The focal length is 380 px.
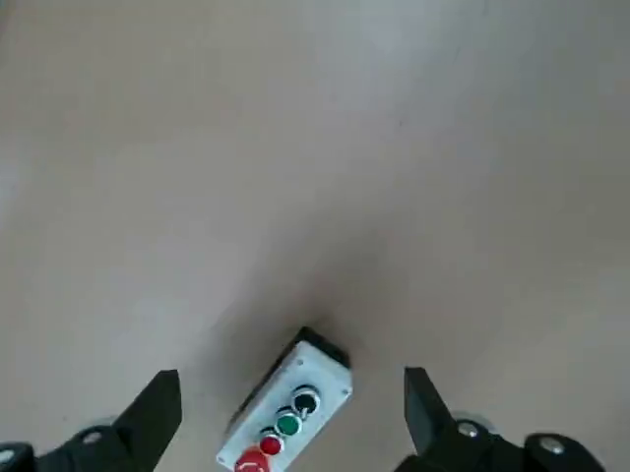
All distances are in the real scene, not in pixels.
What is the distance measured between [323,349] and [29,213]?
0.373 meters

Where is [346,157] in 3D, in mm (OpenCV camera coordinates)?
(31, -84, 401)

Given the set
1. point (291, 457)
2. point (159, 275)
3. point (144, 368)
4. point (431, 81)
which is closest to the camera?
point (431, 81)

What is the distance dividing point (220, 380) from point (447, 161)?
370 millimetres

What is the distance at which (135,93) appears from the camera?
15.72 inches

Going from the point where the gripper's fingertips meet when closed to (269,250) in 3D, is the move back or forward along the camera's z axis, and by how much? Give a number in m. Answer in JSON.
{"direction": "forward", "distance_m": 0.273}

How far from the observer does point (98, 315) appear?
461 mm

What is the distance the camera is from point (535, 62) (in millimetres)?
370

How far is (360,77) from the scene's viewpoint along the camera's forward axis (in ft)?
1.255

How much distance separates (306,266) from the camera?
0.430 metres

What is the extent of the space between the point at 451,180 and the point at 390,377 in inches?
9.47

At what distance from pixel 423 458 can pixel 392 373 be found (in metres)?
0.400

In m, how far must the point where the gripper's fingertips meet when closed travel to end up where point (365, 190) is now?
0.280

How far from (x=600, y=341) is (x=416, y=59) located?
375mm

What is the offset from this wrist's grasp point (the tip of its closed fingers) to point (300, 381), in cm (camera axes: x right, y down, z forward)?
(-0.7, 9.2, 23.2)

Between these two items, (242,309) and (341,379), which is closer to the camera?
(341,379)

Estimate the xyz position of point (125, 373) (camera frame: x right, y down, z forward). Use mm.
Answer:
(-241, 171, 478)

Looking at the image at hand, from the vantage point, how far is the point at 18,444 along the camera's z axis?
95 millimetres

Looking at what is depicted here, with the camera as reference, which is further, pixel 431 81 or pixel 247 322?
pixel 247 322

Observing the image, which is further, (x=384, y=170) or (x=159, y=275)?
(x=159, y=275)

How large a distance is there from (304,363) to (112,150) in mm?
308

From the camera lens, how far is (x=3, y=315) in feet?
1.537

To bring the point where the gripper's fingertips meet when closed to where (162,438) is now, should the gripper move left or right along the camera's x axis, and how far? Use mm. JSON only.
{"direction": "left", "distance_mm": 41}

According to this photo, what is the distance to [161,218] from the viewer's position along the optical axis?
1.405 feet

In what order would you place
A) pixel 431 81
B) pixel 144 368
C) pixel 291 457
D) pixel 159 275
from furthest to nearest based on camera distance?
pixel 144 368 → pixel 159 275 → pixel 291 457 → pixel 431 81

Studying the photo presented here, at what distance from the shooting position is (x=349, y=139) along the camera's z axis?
0.397 m

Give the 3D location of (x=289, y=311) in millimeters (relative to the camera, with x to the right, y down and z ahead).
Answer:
(-31, 86, 444)
